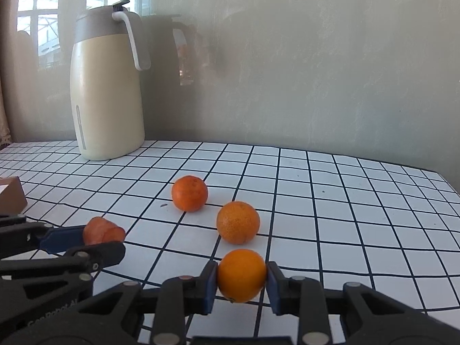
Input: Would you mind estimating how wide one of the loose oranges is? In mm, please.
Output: 40
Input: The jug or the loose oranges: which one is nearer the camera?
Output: loose oranges
